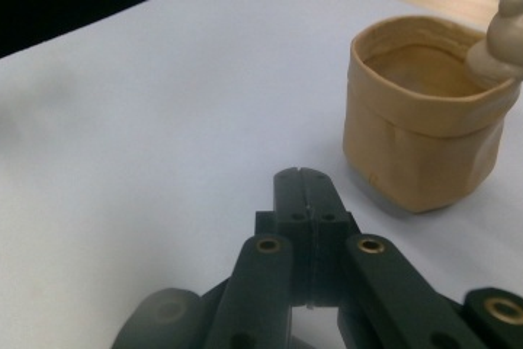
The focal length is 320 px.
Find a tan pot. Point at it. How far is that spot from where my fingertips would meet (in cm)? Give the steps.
Where the fingertips would meet: at (296, 192), depth: about 11.2 cm
Tan pot: at (424, 121), depth: about 13.5 cm
Forward = object depth - fingertip depth = 13.5 - 11.2 = 2.3 cm
Right of the fingertips: about 5.7 cm
Down from the fingertips: about -2.9 cm
Straight-line distance = sqrt(forward^2 + right^2 + down^2) = sqrt(2.3^2 + 5.7^2 + (-2.9)^2) = 6.8 cm
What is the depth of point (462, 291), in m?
0.153
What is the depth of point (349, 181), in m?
0.203
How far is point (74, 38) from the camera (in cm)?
39.5
